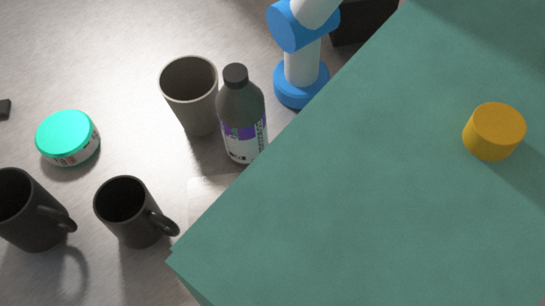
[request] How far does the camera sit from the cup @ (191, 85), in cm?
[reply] 68.9 cm
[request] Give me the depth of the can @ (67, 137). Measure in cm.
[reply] 66.5 cm
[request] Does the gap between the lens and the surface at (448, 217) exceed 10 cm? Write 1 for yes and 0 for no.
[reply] 1
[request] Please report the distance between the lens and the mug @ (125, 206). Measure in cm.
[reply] 62.4 cm
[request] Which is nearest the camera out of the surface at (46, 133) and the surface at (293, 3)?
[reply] The surface at (293, 3)
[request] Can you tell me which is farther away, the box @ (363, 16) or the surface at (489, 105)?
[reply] The box @ (363, 16)
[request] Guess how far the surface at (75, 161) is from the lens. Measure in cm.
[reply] 67.0 cm
